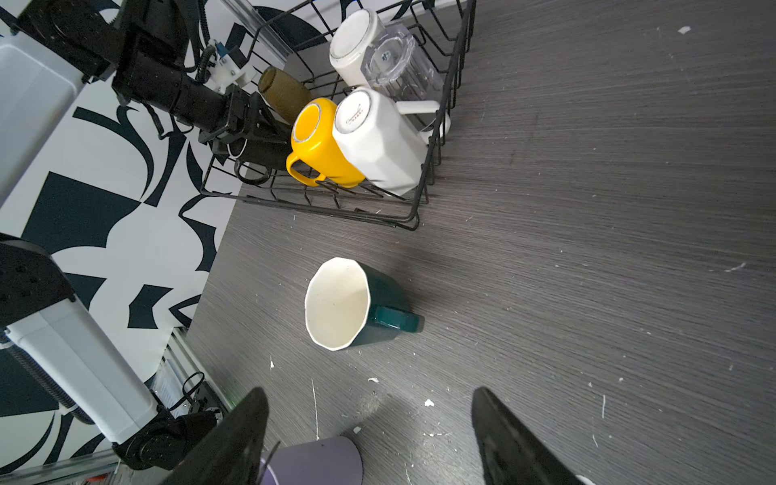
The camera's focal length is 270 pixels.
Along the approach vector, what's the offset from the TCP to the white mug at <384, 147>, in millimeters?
Approx. 224 mm.

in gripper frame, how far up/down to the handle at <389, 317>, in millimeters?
The up/down move of the end effector in its own frame that lines it up with the handle at <389, 317> is 76 mm down.

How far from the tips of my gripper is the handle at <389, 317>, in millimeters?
150 mm from the fingertips.

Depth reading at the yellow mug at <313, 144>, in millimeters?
Looks like 325 mm.

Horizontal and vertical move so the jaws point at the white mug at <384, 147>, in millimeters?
You'd go 8 mm right and 47 mm up.

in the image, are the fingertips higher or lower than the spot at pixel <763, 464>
In the image, the fingertips appear higher than the spot at pixel <763, 464>.

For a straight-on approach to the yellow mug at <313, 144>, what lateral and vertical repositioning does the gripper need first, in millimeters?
About 74 mm left and 43 mm up.

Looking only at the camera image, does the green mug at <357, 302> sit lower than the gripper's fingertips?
No.

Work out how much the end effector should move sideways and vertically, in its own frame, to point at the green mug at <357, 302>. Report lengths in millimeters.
It's 23 mm left and 125 mm down in the gripper's frame.

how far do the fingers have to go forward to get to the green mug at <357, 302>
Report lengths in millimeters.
Estimated 212 mm.

